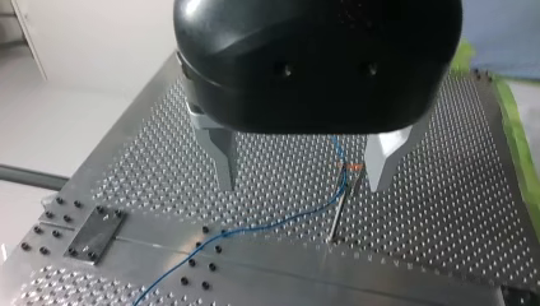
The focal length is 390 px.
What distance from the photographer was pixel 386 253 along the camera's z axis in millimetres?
599

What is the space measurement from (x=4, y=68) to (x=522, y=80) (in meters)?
2.407

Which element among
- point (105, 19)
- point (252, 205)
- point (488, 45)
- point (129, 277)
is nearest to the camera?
point (129, 277)

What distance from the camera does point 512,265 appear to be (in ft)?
1.958

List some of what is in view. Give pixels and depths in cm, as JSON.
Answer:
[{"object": "post", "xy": [338, 218], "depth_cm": 57.5}]

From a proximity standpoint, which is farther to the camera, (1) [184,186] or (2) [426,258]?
(1) [184,186]

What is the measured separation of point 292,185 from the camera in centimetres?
68.9

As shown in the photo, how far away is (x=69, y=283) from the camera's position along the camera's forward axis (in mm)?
530

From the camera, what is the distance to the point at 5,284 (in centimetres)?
52.1

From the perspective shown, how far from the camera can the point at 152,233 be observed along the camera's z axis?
1.952 feet

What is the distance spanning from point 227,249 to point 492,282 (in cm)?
39.6

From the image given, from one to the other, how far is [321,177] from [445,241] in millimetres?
228

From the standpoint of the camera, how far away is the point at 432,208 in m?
0.670

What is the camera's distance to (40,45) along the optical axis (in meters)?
1.845

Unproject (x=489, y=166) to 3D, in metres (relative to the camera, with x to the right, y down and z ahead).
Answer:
(0.420, 0.003, 0.758)

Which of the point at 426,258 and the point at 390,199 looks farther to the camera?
the point at 390,199

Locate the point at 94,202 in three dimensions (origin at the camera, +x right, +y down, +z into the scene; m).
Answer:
(-0.292, 0.060, 0.632)

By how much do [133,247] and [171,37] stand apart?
4.298ft
